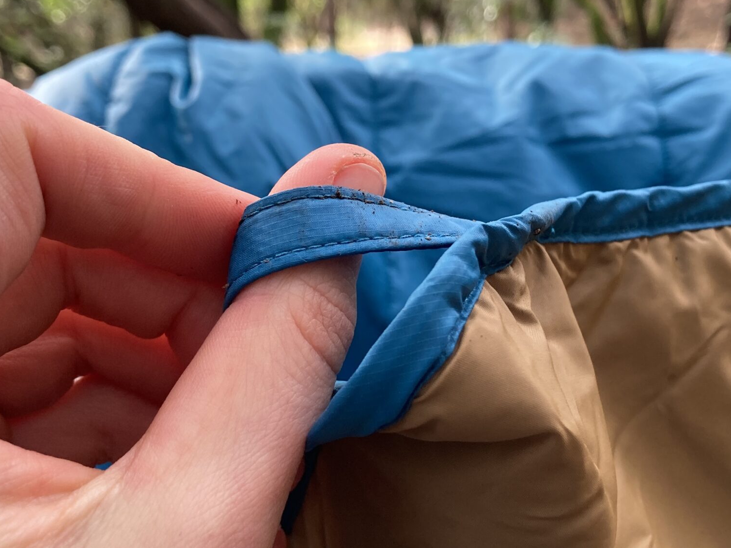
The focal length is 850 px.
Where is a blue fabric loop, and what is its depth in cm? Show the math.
Pixel: (329, 231)
Opposite edges: (235, 241), (475, 221)
Span in pixels = sqrt((475 - 235)^2 + (241 - 221)^2) = 241 px
Actual span ≈ 4.2 cm
Distance from the camera = focal length * actual span / span in pixels = 850 * 4.2 / 241 = 14.8 cm
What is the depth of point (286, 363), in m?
0.142
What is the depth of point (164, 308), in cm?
18.1
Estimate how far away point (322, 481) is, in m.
0.156
